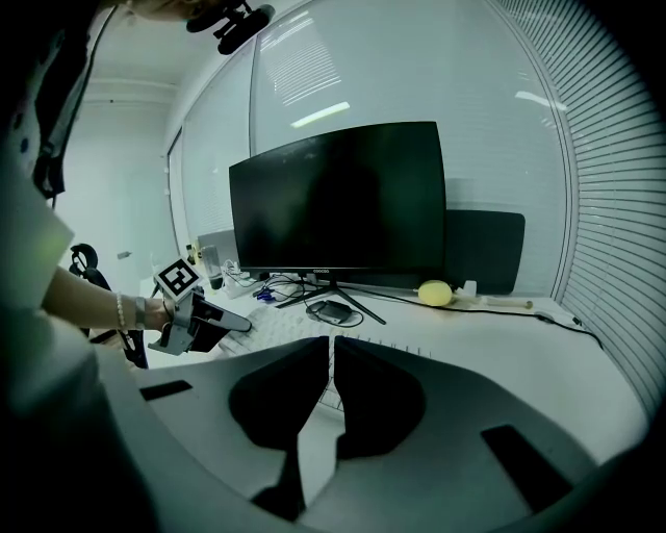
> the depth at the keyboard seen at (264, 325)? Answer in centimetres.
roughly 27.4 cm
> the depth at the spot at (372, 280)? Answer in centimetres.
roughly 52.6 cm
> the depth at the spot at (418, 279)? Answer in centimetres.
roughly 45.5 cm
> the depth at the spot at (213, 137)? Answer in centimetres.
roughly 75.8 cm
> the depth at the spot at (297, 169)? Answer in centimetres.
roughly 37.3 cm
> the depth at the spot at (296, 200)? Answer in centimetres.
roughly 39.6 cm
